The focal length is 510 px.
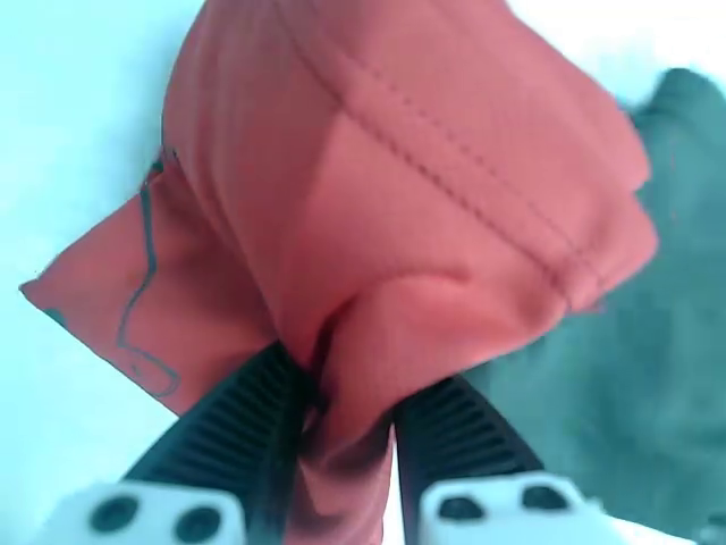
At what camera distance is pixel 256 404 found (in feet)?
0.335

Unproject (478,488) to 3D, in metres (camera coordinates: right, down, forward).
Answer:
(0.015, 0.032, 0.076)

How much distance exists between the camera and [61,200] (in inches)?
8.15

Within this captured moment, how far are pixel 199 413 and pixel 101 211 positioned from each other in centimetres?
14.7

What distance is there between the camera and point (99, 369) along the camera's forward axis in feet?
0.739

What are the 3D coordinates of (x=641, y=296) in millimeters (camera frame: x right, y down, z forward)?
(124, 11, 237)

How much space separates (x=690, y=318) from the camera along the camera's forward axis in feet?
0.786

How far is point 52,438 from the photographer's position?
0.231m

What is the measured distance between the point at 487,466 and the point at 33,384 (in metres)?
0.218

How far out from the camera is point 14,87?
0.646 ft

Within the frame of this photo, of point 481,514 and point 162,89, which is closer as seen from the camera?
point 481,514

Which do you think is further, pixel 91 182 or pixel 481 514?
pixel 91 182

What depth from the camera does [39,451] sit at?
9.13 inches

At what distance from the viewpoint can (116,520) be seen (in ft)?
0.235

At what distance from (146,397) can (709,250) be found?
26.6 cm
